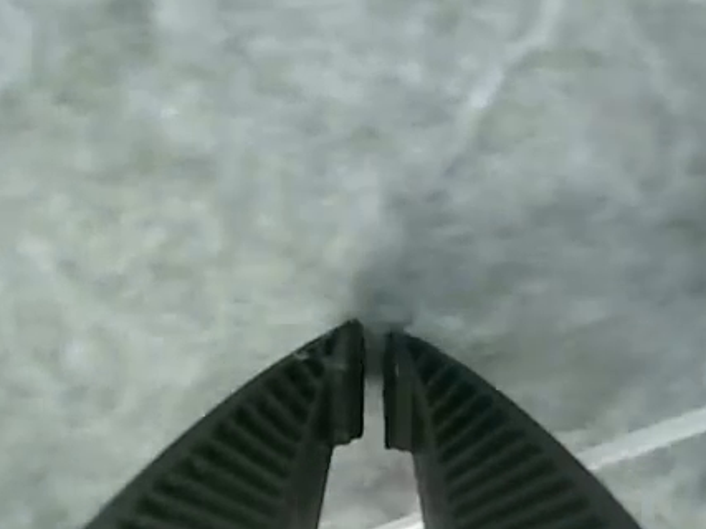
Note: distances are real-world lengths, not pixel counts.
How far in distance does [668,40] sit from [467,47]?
0.095 feet

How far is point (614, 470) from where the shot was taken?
4.99 inches

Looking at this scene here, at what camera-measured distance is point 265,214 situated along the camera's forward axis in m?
0.117

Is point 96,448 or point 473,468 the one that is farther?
point 96,448

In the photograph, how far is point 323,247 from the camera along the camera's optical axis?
11.8 centimetres

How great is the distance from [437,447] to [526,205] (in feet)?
0.126

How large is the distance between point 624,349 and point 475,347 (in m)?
0.024

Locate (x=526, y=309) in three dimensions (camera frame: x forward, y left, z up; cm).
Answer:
(11.8, -2.8, -0.7)

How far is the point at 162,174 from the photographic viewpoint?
4.59 inches

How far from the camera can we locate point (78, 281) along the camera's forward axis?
124mm

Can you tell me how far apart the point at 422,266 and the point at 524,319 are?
0.019m

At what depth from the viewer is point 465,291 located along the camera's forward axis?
0.387 feet

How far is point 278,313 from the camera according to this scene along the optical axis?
123mm

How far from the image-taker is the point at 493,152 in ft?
0.363

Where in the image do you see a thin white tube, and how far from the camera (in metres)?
(665, 432), 0.124 metres

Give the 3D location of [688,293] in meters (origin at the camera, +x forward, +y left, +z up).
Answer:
(0.115, -0.053, -0.005)
